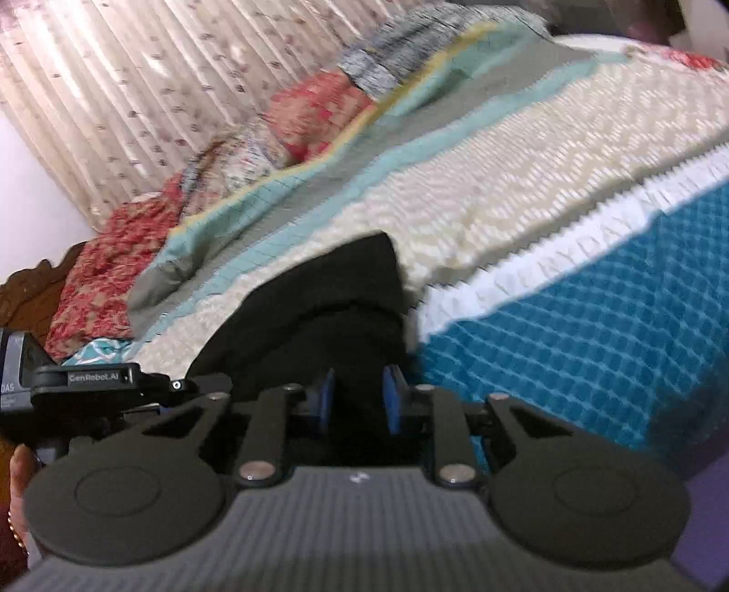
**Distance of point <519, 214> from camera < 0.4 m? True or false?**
true

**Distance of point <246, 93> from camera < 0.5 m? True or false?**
false

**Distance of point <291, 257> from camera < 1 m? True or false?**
true

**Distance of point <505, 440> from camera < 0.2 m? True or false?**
true

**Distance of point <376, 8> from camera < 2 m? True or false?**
true

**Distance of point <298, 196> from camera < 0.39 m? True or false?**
false

